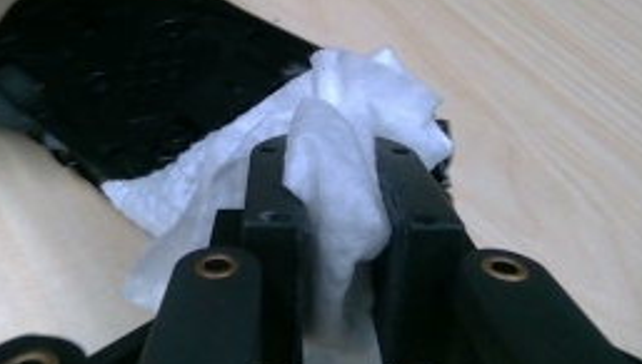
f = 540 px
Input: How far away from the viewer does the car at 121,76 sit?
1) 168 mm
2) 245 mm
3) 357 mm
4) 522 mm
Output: 1) 168 mm
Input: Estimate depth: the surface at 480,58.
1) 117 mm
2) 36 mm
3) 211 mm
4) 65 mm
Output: 3) 211 mm
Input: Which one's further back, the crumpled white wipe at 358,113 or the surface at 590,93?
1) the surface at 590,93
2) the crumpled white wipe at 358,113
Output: 1) the surface at 590,93
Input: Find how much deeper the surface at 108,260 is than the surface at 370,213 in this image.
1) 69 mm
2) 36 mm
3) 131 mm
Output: 1) 69 mm
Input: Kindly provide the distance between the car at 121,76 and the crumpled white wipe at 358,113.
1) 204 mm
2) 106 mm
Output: 2) 106 mm
